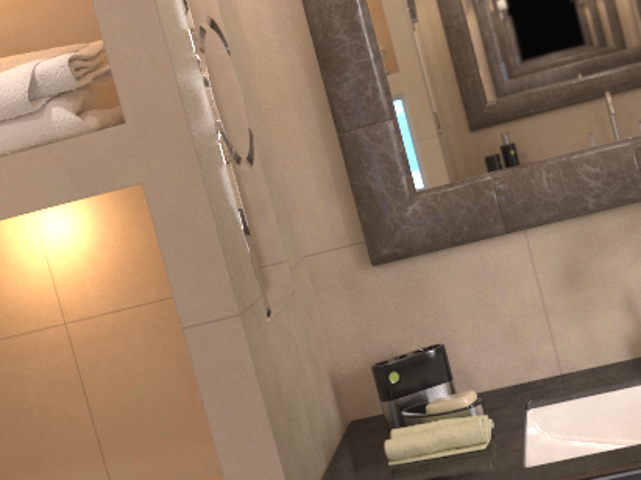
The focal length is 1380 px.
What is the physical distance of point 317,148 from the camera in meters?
2.23

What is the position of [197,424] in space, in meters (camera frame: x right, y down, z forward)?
(-0.20, 0.29, 2.19)

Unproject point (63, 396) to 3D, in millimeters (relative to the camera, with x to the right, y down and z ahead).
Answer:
(-413, 252, 2221)

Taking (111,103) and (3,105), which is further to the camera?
(111,103)

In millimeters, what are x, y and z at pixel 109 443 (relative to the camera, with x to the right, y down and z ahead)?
(-338, 326, 2221)

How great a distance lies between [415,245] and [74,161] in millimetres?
634

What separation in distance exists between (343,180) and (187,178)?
516 millimetres

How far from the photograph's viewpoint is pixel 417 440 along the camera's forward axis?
1.94m

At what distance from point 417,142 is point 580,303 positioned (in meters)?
0.36

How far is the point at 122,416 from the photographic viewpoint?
2.21 m

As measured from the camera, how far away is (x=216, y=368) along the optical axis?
5.85ft

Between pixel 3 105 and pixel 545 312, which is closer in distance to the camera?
pixel 3 105

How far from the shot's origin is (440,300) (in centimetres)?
223

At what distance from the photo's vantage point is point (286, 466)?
5.93 ft

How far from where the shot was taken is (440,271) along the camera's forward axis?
87.5 inches

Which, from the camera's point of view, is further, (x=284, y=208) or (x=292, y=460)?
(x=284, y=208)

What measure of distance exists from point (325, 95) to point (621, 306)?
0.58 m

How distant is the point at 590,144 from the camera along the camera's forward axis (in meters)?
2.14

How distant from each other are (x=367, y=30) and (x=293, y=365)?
546 mm

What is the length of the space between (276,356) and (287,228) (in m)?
0.33

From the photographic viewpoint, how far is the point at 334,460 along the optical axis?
6.74ft
